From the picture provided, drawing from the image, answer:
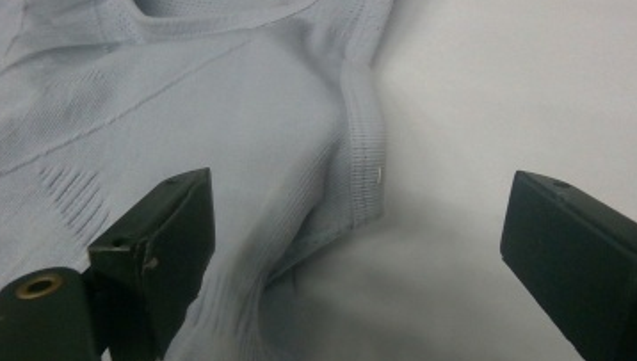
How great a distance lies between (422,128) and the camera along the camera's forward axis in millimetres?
182

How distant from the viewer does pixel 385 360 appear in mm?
135

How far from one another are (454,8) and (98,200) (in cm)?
21.7

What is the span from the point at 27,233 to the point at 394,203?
169mm

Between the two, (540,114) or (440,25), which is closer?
(540,114)

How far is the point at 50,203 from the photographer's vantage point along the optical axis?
186 millimetres

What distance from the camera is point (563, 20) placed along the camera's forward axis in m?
0.207

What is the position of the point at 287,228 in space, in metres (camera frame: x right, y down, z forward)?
(-0.012, 0.018, 0.147)

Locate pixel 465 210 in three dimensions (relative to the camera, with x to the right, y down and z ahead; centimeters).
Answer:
(6.0, 1.2, 15.9)

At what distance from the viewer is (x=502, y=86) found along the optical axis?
0.189 m

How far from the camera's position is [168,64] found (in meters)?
0.212

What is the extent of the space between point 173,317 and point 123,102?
16.6cm

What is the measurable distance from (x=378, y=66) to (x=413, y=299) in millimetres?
122

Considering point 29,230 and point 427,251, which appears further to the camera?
point 29,230

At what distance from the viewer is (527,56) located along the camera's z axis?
197mm

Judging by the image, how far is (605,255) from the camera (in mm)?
65

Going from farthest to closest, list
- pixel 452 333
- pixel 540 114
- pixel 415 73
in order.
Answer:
pixel 415 73, pixel 540 114, pixel 452 333

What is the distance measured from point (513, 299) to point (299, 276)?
0.259 feet

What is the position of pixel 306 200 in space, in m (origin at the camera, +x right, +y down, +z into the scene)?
(-0.004, 0.008, 0.153)

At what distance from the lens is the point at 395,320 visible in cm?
14.1

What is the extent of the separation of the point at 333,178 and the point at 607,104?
0.436 ft

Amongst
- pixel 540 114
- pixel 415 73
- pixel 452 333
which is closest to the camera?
pixel 452 333

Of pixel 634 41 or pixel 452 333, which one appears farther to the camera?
pixel 634 41
